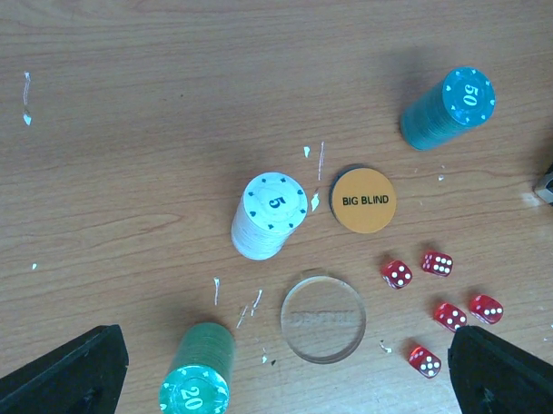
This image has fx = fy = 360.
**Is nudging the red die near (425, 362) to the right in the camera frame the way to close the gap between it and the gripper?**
no

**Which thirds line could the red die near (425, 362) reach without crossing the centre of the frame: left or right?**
right

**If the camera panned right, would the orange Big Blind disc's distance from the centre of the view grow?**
no

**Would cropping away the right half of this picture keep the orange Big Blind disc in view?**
no

